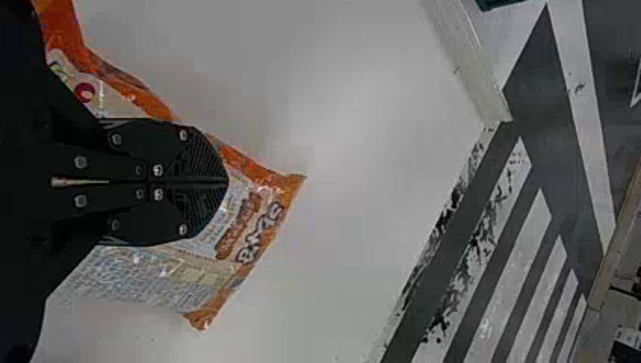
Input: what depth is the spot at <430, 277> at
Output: Roughly 200.2 centimeters.
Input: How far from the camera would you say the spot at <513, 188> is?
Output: Estimated at 253.2 centimeters.
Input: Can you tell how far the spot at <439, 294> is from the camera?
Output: 210.6 centimeters, roughly.
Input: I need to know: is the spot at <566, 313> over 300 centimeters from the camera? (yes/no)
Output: yes
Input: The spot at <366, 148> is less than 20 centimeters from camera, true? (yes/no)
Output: no
